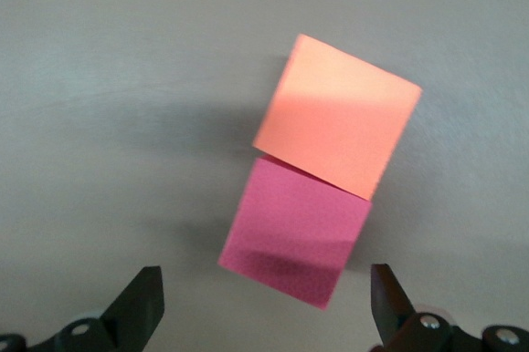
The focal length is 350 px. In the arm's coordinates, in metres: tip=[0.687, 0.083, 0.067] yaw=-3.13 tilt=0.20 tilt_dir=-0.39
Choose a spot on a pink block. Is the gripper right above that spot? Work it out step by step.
Pink block: at (298, 224)
Spot straight below the gripper: (273, 260)
Offset right in the picture ≈ 0.013 m
Offset up in the picture ≈ 0.019 m
Picture right, in the arm's axes = (cos(yaw), sin(yaw)) = (cos(-3.13), sin(-3.13)) = (-1.000, -0.012)
Picture up, in the arm's axes = (-sin(yaw), cos(yaw)) = (0.012, -1.000)
Move = offset right × picture right + offset up × picture up = 0.013 × (-1.000, -0.012) + 0.019 × (0.012, -1.000) = (-0.013, -0.019) m
Goal = tip + move = (0.687, 0.083) + (-0.013, -0.019) = (0.674, 0.064) m
Length of the move = √((-0.013)² + (-0.019)²) = 0.023 m
Lined up (within 0.02 m)? 0.023 ≥ 0.02, so no
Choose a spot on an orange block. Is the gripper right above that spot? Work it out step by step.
Orange block: at (336, 118)
Spot straight below the gripper: (273, 260)
Offset right in the picture ≈ 0.032 m
Offset up in the picture ≈ 0.071 m
Picture right, in the arm's axes = (cos(yaw), sin(yaw)) = (cos(-3.13), sin(-3.13)) = (-1.000, -0.012)
Picture up, in the arm's axes = (-sin(yaw), cos(yaw)) = (0.012, -1.000)
Move = offset right × picture right + offset up × picture up = 0.032 × (-1.000, -0.012) + 0.071 × (0.012, -1.000) = (-0.031, -0.071) m
Goal = tip + move = (0.687, 0.083) + (-0.031, -0.071) = (0.656, 0.012) m
Length of the move = √((-0.031)² + (-0.071)²) = 0.077 m
Lined up (within 0.02 m)? 0.077 ≥ 0.02, so no
